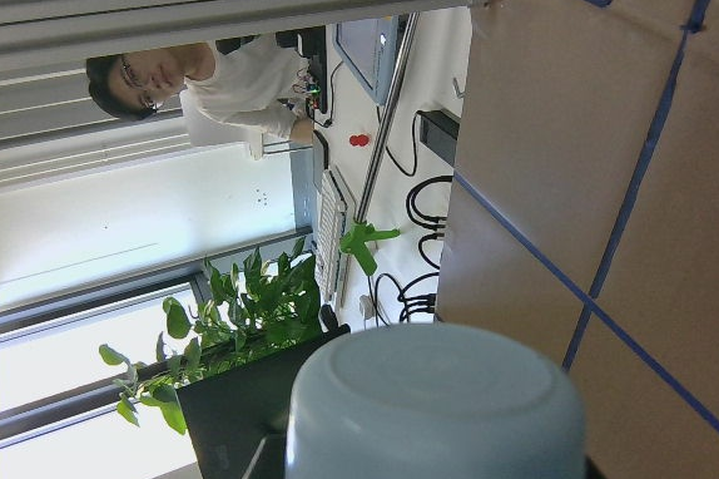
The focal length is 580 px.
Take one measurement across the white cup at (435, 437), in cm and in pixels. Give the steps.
True size ≈ 5.6 cm
Opposite edges: (288, 437), (583, 437)
Size in the image = 583 − 288 = 295 px
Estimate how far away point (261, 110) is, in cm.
167.1
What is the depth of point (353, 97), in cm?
109.1
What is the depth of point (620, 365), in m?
0.526
